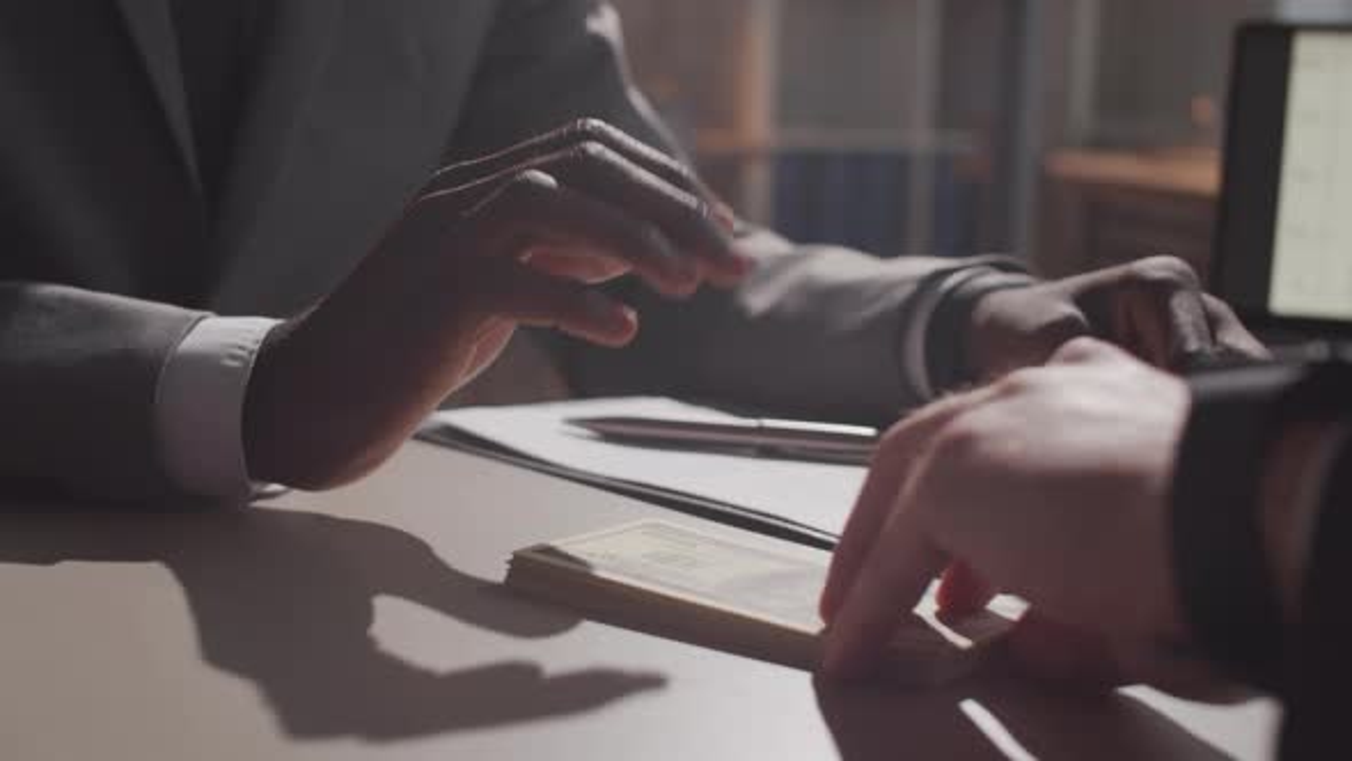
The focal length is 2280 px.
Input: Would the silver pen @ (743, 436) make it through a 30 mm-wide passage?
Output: yes
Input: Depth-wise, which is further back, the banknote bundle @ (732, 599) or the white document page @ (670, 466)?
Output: It would be the white document page.
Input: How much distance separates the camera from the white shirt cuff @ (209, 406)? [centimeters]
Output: Estimated at 81.5 cm.
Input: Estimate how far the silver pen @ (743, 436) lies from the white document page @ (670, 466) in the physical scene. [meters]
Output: That's roughly 0.049 m.
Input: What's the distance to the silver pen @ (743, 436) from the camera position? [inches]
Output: About 35.5 in.
